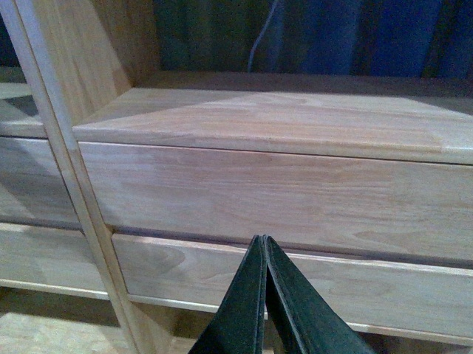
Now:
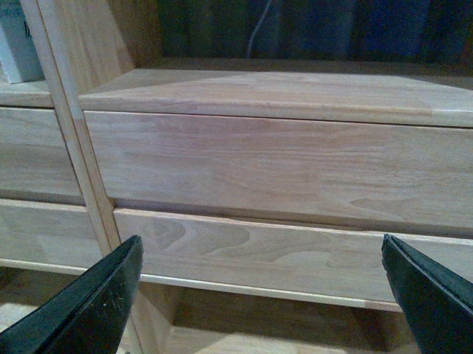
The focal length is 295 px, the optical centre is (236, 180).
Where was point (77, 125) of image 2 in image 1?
[72, 156]
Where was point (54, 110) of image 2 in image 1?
[47, 140]
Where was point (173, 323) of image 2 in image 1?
[173, 334]
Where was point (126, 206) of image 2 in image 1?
[124, 233]
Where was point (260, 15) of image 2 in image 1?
[261, 26]
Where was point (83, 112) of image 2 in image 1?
[78, 143]
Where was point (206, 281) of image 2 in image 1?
[207, 304]
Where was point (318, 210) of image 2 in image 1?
[320, 241]
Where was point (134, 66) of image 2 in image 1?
[131, 85]
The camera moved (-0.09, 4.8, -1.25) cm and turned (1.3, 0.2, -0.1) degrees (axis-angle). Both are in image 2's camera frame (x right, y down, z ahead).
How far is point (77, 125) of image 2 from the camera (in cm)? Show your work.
Match in image 1: (72, 156)
Lens distortion: small
With the camera's turn undone = (72, 156) rotated by (-1.3, -0.2, 0.1) degrees = (71, 162)
Shift in y = 162 - 125 = 37 px
Pixels from centre = 162 - 180 = -18 px
Depth = (focal length · move down - pixels from centre · move ahead) / shift = (295 · 4.8 - (-18) · (-1.25)) / 37 = (1416 - 22.5) / 37 = 1393.5 / 37 = 37.7 cm
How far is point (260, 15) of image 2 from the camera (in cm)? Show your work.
Match in image 1: (261, 26)
Lens distortion: small
With the camera's turn undone = (261, 26) rotated by (-1.3, -0.2, 0.1) degrees = (260, 35)
Shift in y = 35 - 15 = 20 px
Pixels from centre = 35 - 180 = -145 px
Depth = (focal length · move down - pixels from centre · move ahead) / shift = (295 · 4.8 - (-145) · (-1.25)) / 20 = (1416 - 181.25) / 20 = 1234.75 / 20 = 61.7 cm
